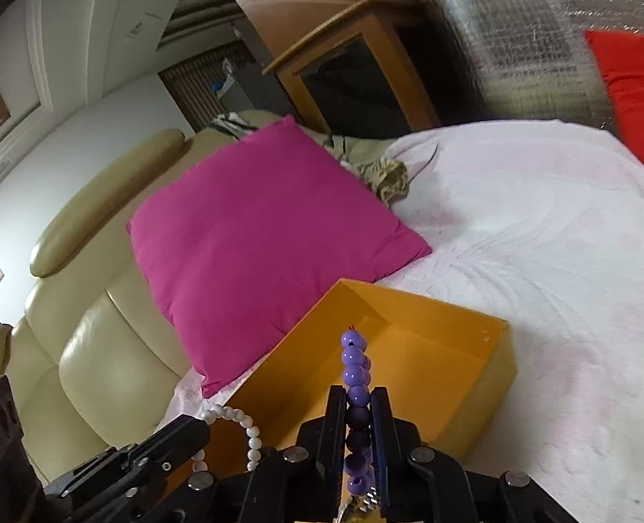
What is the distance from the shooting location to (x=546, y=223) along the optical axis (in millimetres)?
330

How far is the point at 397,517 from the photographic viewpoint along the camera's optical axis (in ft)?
0.181

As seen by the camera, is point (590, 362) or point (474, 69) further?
point (474, 69)

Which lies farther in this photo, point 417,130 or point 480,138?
point 417,130

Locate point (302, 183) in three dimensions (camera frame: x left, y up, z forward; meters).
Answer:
(0.030, 0.116, 0.446)

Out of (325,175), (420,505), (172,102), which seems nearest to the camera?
(420,505)

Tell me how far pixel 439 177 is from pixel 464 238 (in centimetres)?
11.9

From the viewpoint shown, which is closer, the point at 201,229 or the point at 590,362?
the point at 590,362

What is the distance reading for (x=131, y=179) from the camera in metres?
0.619

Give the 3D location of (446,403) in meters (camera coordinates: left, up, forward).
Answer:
(-0.099, -0.112, 0.213)

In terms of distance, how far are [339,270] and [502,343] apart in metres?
0.252

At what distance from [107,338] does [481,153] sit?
28.92 inches

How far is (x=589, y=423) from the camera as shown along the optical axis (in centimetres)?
13.0

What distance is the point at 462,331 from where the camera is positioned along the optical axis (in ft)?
0.731

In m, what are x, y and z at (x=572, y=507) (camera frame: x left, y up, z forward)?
(-0.155, -0.146, 0.095)

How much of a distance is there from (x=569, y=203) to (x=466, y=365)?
281 millimetres

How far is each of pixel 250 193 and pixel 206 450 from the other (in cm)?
33.9

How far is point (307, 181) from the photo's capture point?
45.0 centimetres

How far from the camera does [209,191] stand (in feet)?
1.446

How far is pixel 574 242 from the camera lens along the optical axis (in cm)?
27.9

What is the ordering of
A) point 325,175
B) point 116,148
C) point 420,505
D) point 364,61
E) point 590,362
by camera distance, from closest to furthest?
point 420,505, point 590,362, point 325,175, point 364,61, point 116,148

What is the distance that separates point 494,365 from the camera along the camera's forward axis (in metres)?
0.165

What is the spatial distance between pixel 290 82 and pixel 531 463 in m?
1.056
